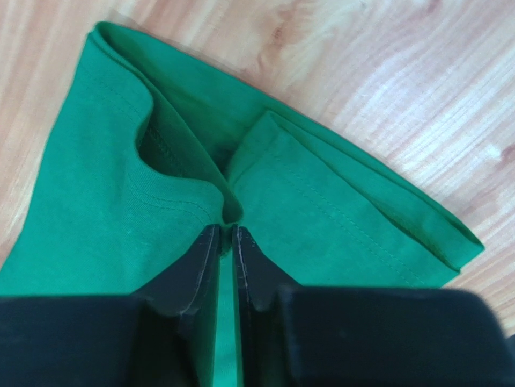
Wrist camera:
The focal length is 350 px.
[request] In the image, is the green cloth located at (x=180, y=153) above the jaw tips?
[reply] Yes.
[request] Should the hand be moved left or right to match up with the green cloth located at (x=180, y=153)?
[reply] The green cloth located at (x=180, y=153) is positioned to the gripper's left.
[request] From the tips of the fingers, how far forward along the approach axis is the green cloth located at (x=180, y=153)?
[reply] The gripper's remaining advance to be level with the green cloth located at (x=180, y=153) is 0.052 meters.
